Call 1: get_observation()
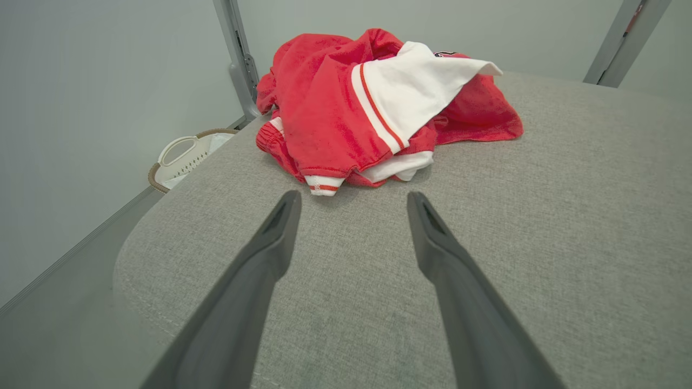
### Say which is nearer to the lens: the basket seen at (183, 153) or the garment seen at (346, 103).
the garment

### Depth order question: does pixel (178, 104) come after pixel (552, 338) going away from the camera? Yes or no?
yes

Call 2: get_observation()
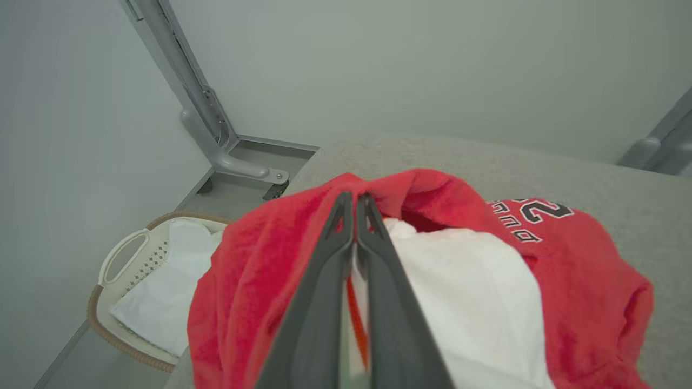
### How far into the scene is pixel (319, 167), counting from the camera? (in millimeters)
322 mm

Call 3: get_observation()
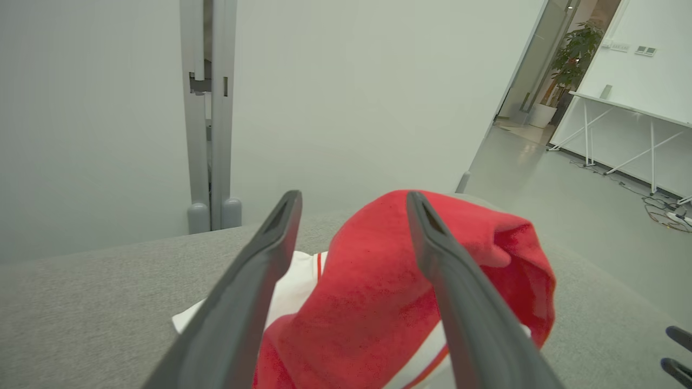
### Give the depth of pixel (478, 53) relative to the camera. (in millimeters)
811 mm

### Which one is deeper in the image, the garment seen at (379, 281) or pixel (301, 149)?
pixel (301, 149)

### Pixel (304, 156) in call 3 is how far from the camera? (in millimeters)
640 mm

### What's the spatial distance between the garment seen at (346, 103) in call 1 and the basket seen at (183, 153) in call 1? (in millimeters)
611 mm

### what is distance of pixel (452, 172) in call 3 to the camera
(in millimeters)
1076 mm

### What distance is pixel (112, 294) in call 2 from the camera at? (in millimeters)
451 mm

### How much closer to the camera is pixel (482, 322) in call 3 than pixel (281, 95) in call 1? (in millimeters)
196 mm

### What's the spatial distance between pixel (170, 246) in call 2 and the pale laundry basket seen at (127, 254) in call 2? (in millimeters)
74 mm

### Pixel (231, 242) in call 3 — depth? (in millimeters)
316 mm

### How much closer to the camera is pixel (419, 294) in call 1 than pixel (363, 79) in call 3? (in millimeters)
465 mm

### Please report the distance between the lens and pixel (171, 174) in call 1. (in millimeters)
642 mm

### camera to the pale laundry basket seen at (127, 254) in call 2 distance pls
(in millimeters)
493 mm

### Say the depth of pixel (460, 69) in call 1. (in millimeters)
214 mm

